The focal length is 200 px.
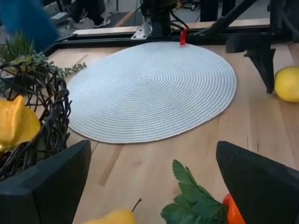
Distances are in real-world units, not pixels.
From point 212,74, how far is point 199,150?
197 mm

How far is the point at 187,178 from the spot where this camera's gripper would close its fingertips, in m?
0.132

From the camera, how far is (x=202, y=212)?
0.704ft

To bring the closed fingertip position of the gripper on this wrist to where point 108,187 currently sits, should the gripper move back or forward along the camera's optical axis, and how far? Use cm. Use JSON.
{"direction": "forward", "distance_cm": 17.2}

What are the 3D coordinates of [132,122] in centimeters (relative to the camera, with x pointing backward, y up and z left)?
(-36.7, -1.9, 3.2)

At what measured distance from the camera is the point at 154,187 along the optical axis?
27.6cm

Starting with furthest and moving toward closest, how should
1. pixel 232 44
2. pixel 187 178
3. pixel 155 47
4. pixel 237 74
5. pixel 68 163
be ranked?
pixel 155 47, pixel 237 74, pixel 232 44, pixel 187 178, pixel 68 163

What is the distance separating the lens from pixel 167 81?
0.442 m

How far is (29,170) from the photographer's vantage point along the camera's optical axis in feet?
0.221

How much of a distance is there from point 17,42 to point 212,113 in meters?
0.483

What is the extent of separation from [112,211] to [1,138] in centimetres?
17.1

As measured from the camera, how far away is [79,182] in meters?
0.088

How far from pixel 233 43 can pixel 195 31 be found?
29.3 cm

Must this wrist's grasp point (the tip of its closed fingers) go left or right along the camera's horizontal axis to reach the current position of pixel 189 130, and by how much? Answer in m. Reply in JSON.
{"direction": "right", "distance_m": 0.063}

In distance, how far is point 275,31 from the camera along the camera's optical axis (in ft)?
1.131

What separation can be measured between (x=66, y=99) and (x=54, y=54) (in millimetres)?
469

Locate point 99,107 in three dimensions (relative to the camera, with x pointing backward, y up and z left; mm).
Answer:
(-407, 10, 103)

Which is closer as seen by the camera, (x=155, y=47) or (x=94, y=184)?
(x=94, y=184)

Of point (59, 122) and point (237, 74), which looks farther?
point (237, 74)

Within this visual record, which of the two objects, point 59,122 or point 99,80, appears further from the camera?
point 99,80

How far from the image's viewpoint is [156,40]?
1.954ft

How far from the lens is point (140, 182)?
28.5 cm

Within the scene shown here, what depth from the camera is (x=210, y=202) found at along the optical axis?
0.214 metres

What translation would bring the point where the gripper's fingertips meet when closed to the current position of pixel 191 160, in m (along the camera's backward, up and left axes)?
(-0.189, -0.051, -0.057)

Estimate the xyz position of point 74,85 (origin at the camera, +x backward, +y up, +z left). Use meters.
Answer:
(-0.486, 0.067, 0.184)

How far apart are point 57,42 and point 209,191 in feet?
2.271

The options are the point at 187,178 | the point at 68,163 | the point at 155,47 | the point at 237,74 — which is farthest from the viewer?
the point at 155,47
